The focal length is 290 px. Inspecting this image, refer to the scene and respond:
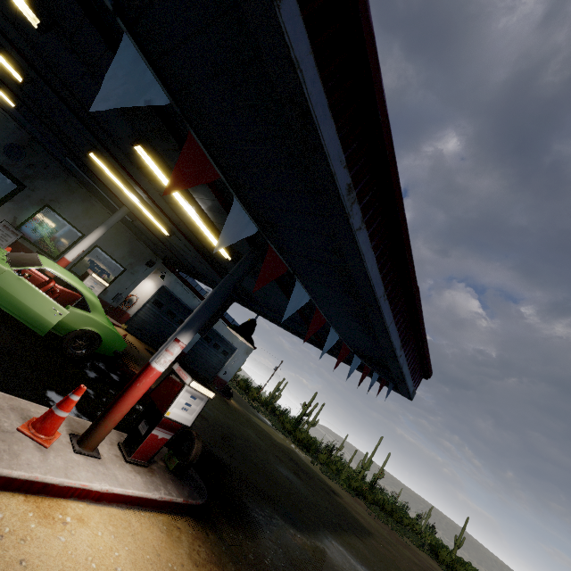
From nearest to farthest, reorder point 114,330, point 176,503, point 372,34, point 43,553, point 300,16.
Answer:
1. point 300,16
2. point 372,34
3. point 43,553
4. point 176,503
5. point 114,330

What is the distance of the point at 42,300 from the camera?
6059mm

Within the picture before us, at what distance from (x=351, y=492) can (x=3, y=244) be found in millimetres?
35100

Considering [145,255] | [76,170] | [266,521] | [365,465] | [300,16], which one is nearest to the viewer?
[300,16]

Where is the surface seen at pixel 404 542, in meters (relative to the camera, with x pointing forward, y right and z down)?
(25.16, 10.49, 22.68)

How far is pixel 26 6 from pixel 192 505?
296 inches

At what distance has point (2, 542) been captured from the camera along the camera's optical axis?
2.44 m

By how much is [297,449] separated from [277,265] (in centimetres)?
3506

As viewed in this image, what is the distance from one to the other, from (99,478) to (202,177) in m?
4.13

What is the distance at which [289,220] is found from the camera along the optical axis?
4027 millimetres

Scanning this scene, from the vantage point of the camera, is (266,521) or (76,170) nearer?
(266,521)

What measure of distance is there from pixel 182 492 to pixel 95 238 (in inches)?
328

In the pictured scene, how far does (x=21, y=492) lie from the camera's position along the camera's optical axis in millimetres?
2977

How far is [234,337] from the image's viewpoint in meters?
21.4

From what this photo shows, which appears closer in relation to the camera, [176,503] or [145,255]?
[176,503]

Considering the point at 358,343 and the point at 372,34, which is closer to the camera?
the point at 372,34

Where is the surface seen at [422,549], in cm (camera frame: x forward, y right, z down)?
(2931, 1406, 2707)

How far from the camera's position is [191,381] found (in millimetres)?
4707

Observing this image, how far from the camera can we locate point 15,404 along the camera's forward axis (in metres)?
3.79

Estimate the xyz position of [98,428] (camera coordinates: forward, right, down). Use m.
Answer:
(4.00, -2.62, 2.01)

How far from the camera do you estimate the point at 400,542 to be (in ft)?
75.2

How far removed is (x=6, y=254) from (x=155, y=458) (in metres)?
5.70

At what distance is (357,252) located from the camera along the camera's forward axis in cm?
303
